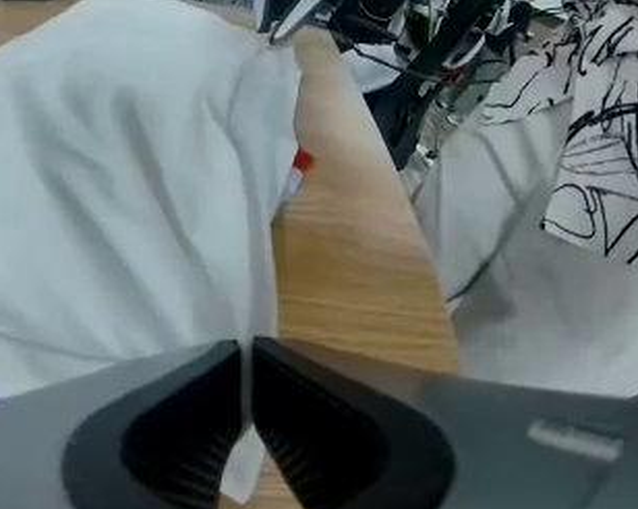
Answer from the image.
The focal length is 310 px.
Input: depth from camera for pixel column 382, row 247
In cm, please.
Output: 20.1 centimetres.
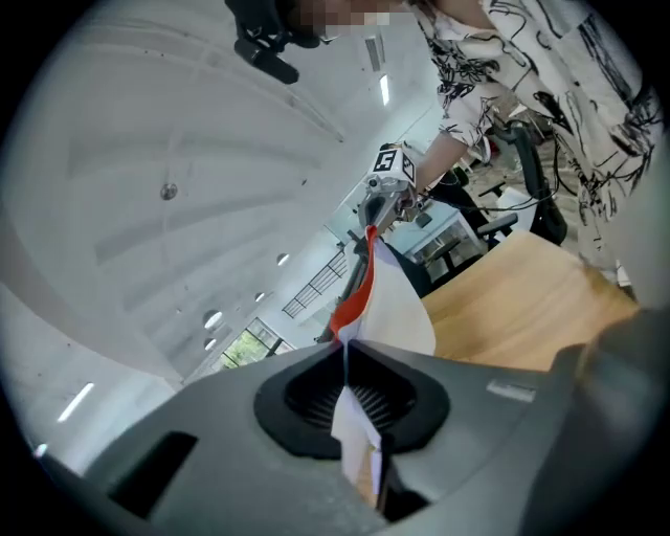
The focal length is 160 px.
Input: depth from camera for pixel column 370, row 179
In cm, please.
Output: 30.6 centimetres.
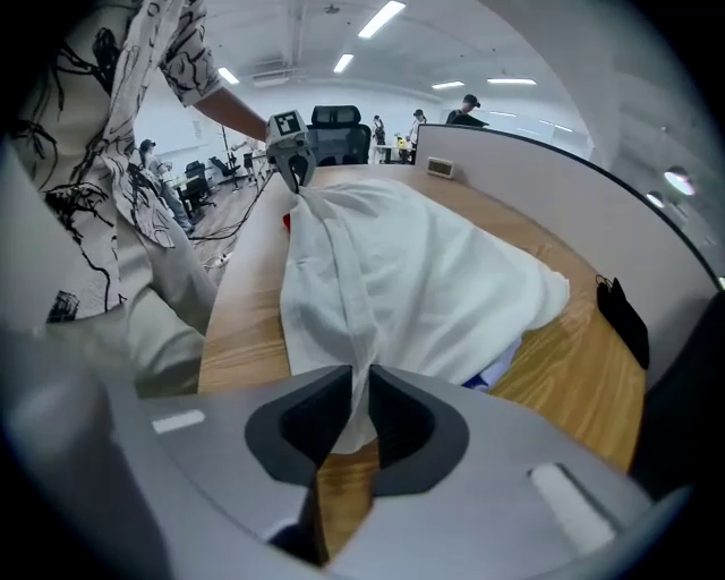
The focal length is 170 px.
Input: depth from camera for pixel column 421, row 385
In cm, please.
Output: 7.6 centimetres.
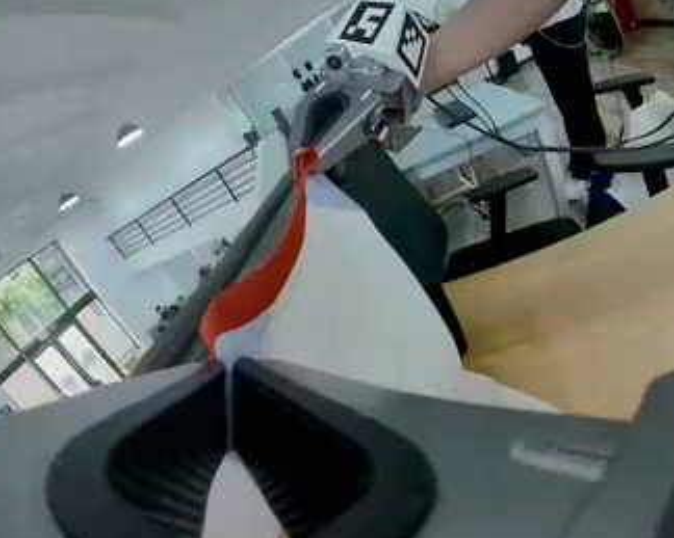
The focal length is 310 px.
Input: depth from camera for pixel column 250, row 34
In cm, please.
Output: 416.8 centimetres.
